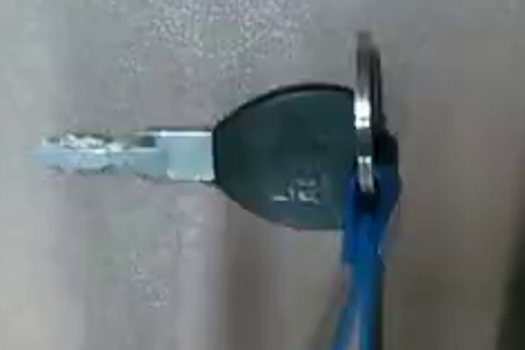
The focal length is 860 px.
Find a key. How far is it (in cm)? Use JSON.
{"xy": [281, 152], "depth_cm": 15.6}
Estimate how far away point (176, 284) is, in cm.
16.7
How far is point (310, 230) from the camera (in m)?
0.17
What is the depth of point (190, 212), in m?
0.17
